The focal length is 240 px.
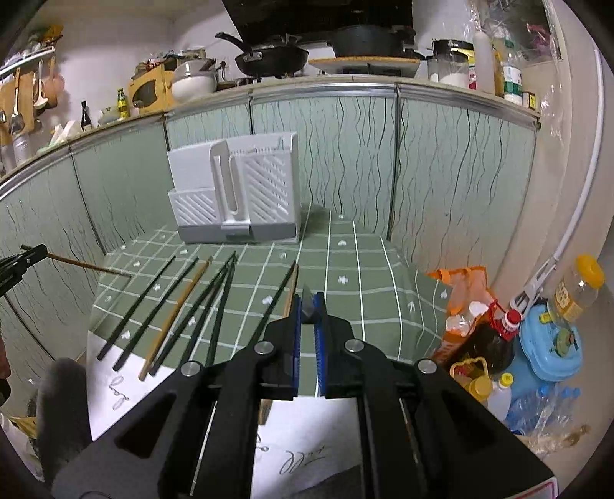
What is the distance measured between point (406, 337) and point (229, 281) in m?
0.255

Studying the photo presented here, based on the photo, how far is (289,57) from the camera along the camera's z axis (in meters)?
0.728

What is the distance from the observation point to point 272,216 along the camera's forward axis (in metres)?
0.392

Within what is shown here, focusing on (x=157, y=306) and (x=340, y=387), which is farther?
(x=157, y=306)

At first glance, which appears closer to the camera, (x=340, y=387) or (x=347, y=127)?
(x=340, y=387)

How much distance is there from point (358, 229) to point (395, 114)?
1.135 ft

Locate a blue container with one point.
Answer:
[545, 346]

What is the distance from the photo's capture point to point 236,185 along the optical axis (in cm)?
37.0

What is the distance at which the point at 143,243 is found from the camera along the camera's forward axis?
0.441 m

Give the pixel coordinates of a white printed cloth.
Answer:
(292, 453)

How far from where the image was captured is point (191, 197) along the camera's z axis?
1.253 feet

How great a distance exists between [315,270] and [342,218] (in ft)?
0.591

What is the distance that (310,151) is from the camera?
0.667m

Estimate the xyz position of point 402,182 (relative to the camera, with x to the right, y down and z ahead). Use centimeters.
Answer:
(27.5, -17.7, 60.5)

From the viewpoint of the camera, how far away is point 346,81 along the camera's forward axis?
20.41 inches

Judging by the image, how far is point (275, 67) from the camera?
2.482 ft

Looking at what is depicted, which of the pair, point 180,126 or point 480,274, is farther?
point 180,126

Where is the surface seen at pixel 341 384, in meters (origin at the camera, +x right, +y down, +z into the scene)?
(0.012, 0.045, 0.067)

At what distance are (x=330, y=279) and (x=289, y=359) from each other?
264 mm
